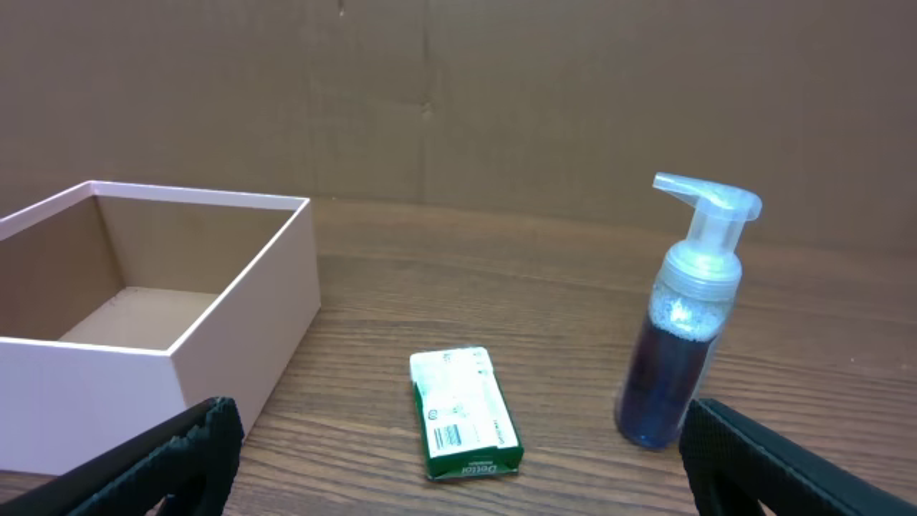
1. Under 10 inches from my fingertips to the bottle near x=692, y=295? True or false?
True
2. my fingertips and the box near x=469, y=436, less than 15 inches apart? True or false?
True
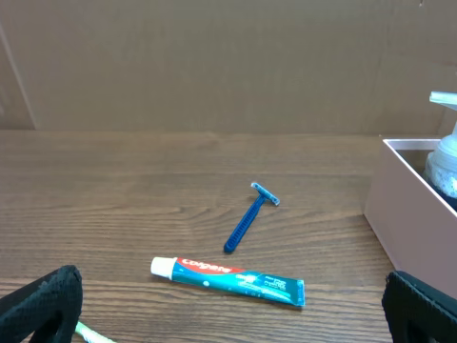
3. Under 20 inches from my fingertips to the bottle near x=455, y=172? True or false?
True
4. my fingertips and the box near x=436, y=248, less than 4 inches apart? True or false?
False
